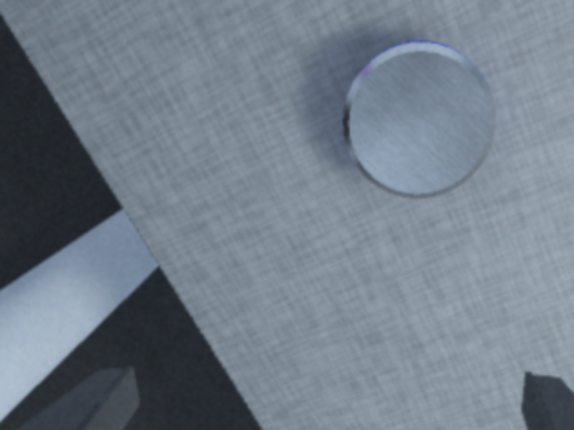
**Question:** Looking at this photo, what's the depth of point (350, 46)?
**Answer:** 37.0 centimeters

**Question:** Can you tell how far the can at (420, 119) is from the camera?
**Answer:** 34.0 centimeters

**Question:** If I'm looking through this camera, how far away is point (385, 126)?
**Answer:** 34.5 centimeters

**Question:** Tell me the distance from the camera to point (123, 40).
**Answer:** 39.7 centimeters

**Question:** what's the gap in depth from point (334, 10) to point (153, 208)
**Answer:** 5.9 centimeters

